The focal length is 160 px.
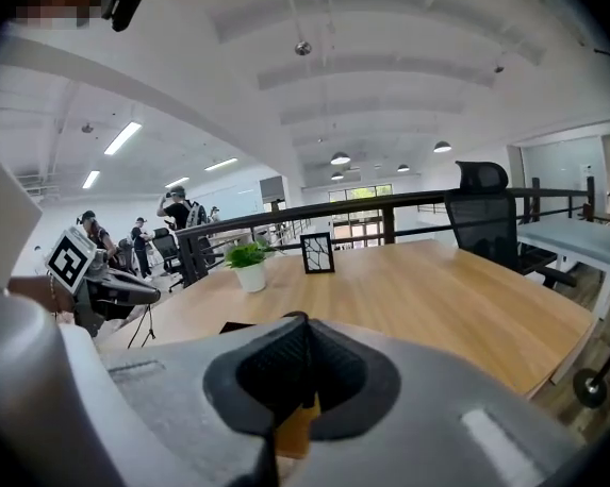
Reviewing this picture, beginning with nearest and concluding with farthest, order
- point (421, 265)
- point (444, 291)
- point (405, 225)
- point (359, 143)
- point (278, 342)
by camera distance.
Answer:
point (278, 342)
point (444, 291)
point (421, 265)
point (359, 143)
point (405, 225)

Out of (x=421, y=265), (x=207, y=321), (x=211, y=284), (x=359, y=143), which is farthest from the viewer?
(x=359, y=143)

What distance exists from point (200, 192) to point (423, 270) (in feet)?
22.379

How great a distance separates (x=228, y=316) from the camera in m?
0.391

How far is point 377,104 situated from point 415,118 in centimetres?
148.7

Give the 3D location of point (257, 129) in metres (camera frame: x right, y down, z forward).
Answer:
(-0.881, -2.105, 2.511)

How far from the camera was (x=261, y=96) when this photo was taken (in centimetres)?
247.8

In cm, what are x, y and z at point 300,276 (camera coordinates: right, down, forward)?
(-1.6, 12.5, 59.1)

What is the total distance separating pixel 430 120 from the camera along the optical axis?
3.388 m

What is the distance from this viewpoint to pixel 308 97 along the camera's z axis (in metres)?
2.820

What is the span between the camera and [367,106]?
10.401ft

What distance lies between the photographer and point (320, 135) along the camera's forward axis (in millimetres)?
4326

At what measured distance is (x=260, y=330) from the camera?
8.4 centimetres

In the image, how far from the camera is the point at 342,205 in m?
0.887

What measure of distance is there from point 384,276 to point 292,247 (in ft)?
2.170

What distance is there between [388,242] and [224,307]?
90.8 cm

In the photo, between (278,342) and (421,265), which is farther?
(421,265)

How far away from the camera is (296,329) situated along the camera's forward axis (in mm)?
92

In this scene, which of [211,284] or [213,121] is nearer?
[211,284]

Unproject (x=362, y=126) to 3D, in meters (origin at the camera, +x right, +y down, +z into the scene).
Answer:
(1.700, -3.447, 3.935)

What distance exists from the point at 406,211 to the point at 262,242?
20.859 feet

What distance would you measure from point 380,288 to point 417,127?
610.2 centimetres

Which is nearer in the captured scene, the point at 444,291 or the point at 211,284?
the point at 444,291
